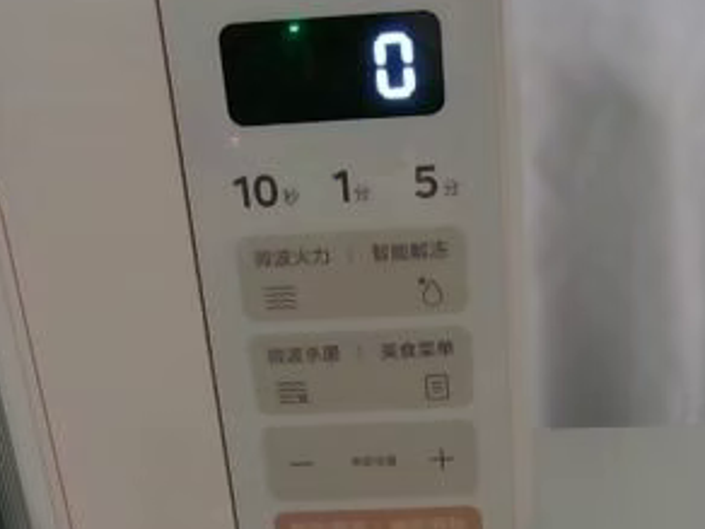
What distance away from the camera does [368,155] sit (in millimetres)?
237

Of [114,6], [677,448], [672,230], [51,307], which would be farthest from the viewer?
[672,230]

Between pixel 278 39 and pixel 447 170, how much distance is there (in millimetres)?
50

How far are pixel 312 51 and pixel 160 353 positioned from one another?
3.51 inches

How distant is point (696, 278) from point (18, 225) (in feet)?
1.46

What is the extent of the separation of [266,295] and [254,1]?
7.2 centimetres

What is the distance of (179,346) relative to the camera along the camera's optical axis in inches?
10.12

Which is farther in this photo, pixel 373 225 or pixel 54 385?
pixel 54 385

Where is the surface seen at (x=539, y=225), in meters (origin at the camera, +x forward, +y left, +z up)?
(0.589, -0.117, 0.024)

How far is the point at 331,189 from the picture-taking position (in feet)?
0.79

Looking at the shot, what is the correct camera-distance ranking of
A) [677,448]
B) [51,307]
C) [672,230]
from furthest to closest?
1. [672,230]
2. [677,448]
3. [51,307]

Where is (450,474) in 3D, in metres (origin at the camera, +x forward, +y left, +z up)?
(0.256, -0.027, -0.058)

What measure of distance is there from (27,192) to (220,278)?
0.175 ft

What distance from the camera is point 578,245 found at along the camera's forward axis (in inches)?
23.14

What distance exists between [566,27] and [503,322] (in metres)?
0.36

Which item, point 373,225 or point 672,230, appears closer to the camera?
point 373,225

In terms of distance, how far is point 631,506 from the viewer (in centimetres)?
43.7

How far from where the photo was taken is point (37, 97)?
0.24m

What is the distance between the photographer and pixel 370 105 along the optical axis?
234 millimetres

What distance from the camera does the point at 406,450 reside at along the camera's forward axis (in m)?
0.26

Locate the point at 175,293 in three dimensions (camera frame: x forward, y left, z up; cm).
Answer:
(25.3, 4.6, -0.8)

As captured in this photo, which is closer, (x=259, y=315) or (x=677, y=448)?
(x=259, y=315)

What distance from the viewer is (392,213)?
0.24m
